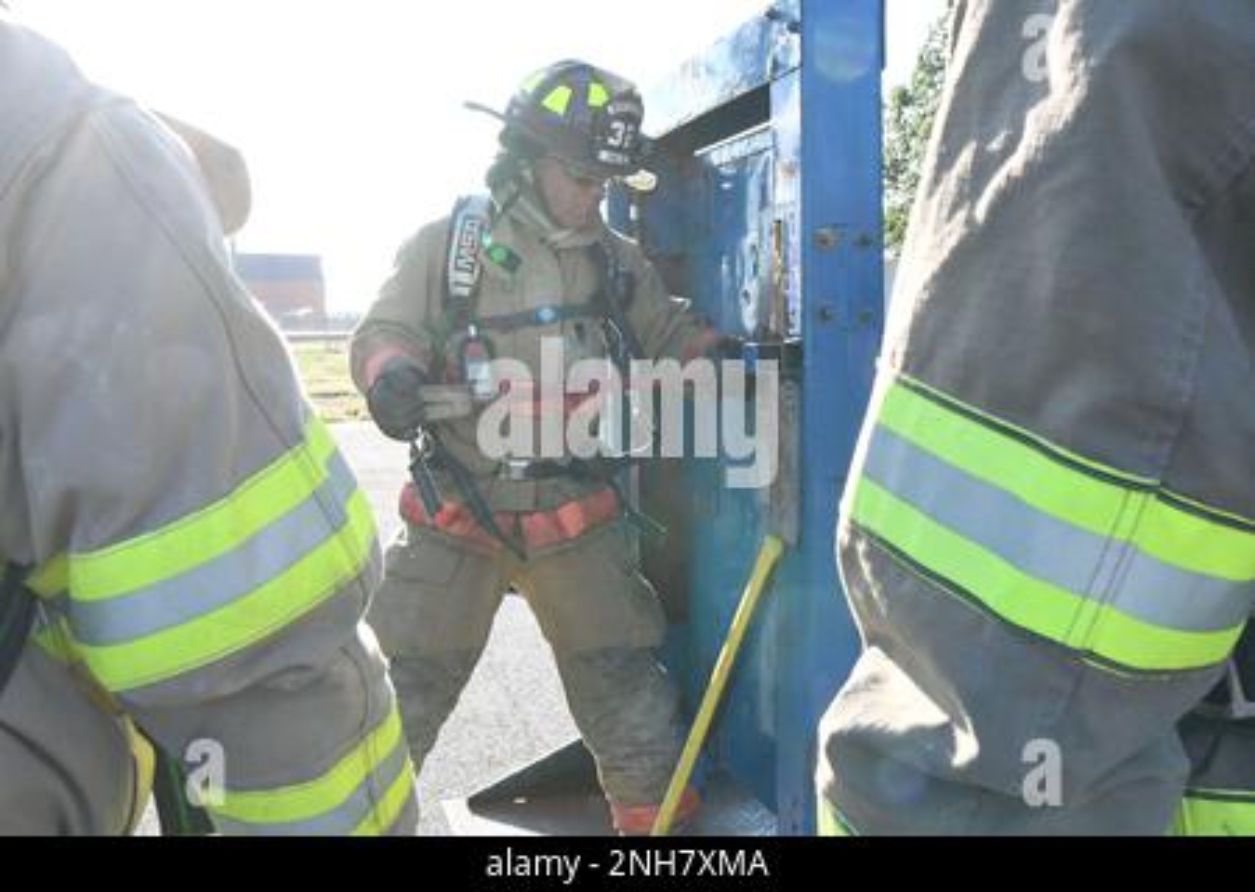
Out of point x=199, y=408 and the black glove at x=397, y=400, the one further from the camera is the black glove at x=397, y=400.
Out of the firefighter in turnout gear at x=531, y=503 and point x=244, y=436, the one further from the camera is the firefighter in turnout gear at x=531, y=503.
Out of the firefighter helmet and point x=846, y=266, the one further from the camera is the firefighter helmet.
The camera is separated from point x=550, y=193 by 417 centimetres.
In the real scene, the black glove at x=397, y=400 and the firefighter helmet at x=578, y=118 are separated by 70 centimetres, point to point.
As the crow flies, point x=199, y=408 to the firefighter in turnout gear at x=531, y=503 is 186 centimetres.
